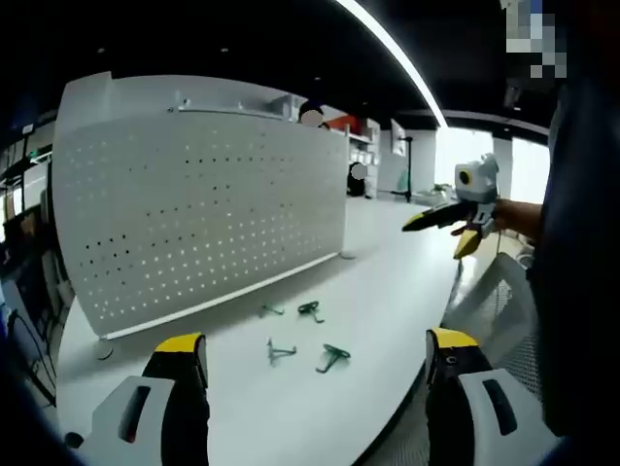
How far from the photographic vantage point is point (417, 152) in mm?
4614

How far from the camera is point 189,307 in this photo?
33.7cm

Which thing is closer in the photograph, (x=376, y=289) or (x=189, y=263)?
(x=189, y=263)

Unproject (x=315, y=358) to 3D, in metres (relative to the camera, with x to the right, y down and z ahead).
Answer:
(0.007, 0.183, 0.263)

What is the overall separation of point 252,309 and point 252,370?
147mm

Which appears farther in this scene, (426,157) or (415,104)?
(426,157)

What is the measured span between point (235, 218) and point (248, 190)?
0.198 ft

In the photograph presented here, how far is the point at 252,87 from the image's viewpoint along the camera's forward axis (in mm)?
2505

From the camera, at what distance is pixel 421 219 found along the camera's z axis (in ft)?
1.015

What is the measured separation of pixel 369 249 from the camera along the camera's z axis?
2.272 feet

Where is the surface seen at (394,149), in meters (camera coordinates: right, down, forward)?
(0.849, -0.855, 1.857)

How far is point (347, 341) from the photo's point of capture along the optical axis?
29.5cm

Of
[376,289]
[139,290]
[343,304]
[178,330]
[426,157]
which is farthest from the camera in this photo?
[426,157]

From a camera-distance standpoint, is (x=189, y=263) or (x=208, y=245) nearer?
(x=189, y=263)

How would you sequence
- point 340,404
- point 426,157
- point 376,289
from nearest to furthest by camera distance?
point 340,404 < point 376,289 < point 426,157

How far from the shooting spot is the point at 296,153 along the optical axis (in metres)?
0.451

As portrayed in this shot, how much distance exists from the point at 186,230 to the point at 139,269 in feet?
0.375

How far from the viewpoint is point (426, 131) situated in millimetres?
4403

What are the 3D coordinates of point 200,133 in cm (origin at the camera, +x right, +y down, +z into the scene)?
(-18.9, -17.2, 29.1)

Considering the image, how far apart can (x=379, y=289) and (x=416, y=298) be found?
90 mm

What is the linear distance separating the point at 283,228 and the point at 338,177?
231mm

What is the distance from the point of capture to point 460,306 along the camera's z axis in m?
0.294

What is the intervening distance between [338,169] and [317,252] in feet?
0.799
